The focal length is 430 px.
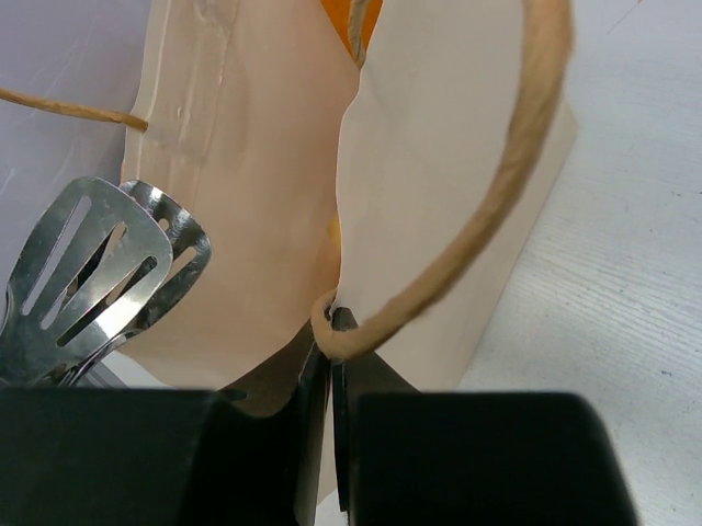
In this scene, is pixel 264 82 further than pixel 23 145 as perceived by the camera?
No

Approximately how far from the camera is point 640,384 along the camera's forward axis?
343 mm

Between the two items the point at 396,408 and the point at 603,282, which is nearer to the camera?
the point at 396,408

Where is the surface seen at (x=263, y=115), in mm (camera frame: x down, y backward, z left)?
(-93, -258, 53)

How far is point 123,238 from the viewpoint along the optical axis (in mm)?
175

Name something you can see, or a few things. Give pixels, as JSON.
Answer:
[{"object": "cord handle", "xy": [483, 208]}]

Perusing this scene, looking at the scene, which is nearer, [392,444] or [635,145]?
[392,444]

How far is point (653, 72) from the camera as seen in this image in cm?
36.1

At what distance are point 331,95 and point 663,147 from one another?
279 millimetres

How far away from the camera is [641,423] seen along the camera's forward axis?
0.340 metres

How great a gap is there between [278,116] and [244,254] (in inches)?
3.50

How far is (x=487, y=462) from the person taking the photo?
31 millimetres

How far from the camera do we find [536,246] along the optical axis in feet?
1.279

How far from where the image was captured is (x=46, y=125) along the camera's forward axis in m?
0.577

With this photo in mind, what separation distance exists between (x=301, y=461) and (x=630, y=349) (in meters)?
0.373

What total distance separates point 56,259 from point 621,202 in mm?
402

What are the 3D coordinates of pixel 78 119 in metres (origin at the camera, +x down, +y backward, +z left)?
(-0.213, -0.605, 0.389)

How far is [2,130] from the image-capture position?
1.783ft
